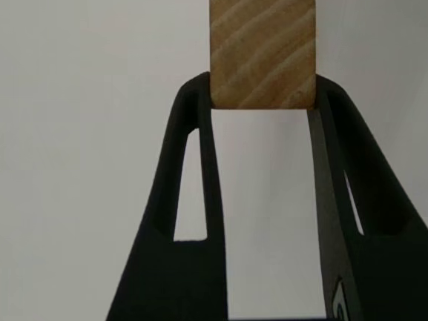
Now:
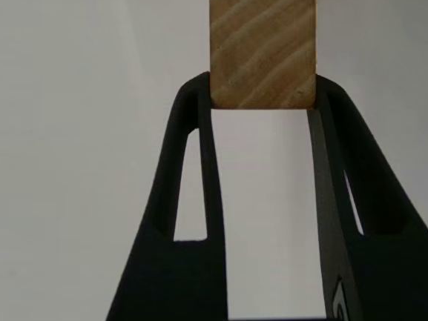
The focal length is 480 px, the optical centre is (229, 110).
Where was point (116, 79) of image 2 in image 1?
out of view
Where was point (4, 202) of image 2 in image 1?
[34, 55]
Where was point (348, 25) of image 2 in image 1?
out of view
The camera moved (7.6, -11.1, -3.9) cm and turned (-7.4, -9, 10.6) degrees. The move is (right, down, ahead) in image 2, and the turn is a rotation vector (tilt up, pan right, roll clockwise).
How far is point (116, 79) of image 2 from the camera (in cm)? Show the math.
In image 1: out of view, so can't triangulate
Estimated depth ≈ 23.6 cm
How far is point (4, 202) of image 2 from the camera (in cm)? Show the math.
In image 1: (34, 55)
Lens distortion: small
With the camera's turn undone = (34, 55) rotated by (7.4, 9, -10.6) degrees = (102, 25)
Shift in y = 25 − 202 = -177 px
Pixels from centre = 25 − 110 = -85 px
Depth = (focal length × move down − pixels from centre × move ahead) ÷ shift = (480 × (-11.1) − (-85) × (-3.9)) ÷ (-177) = (-5328 − 331.5) ÷ (-177) = -5659.5 ÷ (-177) = 32.0 cm
